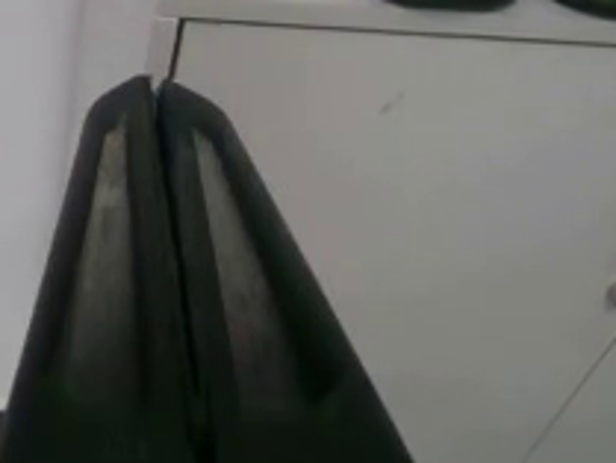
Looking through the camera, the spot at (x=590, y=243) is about 47.3cm away.
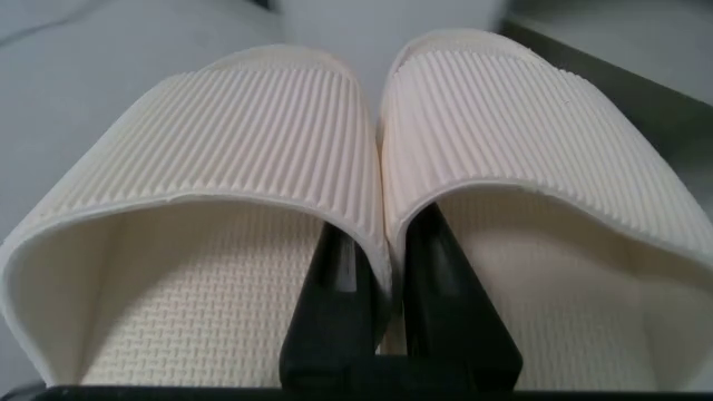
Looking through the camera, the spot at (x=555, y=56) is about 32.0cm away.
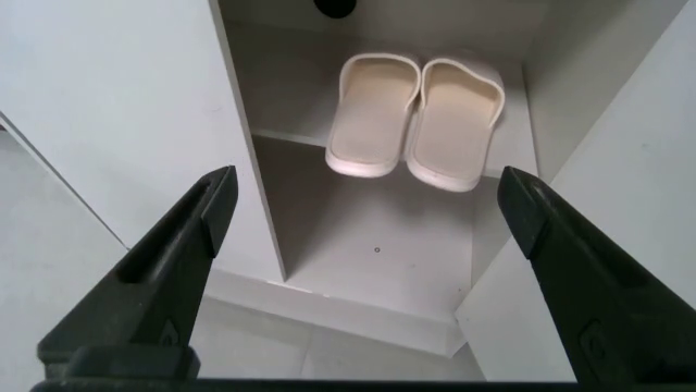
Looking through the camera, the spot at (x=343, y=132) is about 36.7cm away.
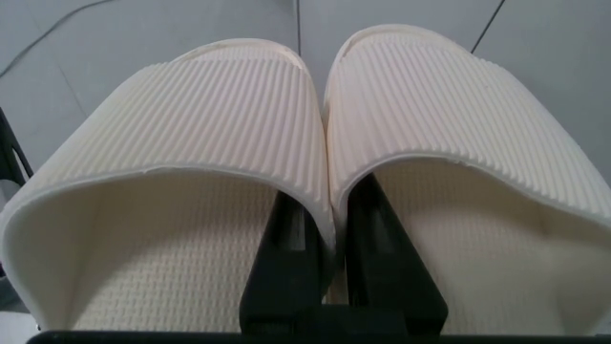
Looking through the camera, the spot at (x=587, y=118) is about 39.4cm away.
